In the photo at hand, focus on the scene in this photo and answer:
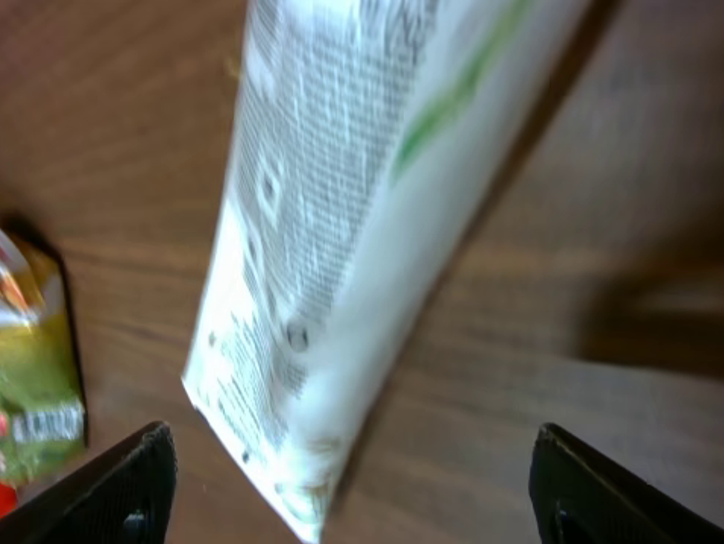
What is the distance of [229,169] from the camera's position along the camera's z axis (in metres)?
0.135

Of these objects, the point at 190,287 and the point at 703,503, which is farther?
the point at 190,287

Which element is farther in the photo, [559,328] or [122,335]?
[122,335]

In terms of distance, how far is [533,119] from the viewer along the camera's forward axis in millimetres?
98

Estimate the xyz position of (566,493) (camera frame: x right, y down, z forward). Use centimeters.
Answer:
(3.3, 3.6, 8.0)

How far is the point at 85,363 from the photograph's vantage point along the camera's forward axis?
0.241 metres

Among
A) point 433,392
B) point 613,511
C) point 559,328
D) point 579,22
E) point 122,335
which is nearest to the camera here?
point 613,511

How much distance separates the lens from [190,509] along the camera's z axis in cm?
23.7

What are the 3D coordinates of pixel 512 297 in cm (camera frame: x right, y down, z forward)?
(3.4, 0.6, 11.3)

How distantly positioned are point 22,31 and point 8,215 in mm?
94

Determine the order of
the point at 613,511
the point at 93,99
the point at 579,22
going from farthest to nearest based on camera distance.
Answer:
1. the point at 93,99
2. the point at 579,22
3. the point at 613,511

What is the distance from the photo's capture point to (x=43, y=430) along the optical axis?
250 millimetres

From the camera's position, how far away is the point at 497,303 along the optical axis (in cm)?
11.6

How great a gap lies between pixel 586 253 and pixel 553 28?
1.71 inches

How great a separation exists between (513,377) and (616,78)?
69 mm

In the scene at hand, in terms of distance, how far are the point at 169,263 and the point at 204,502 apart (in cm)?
12.1

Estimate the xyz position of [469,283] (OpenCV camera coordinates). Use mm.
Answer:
(26, 3, 117)

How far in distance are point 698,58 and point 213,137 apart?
4.60 inches

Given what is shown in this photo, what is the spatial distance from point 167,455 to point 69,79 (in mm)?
144

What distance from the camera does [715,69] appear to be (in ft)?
0.265

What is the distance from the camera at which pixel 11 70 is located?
18.5 cm

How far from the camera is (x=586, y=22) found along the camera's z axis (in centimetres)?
8.7
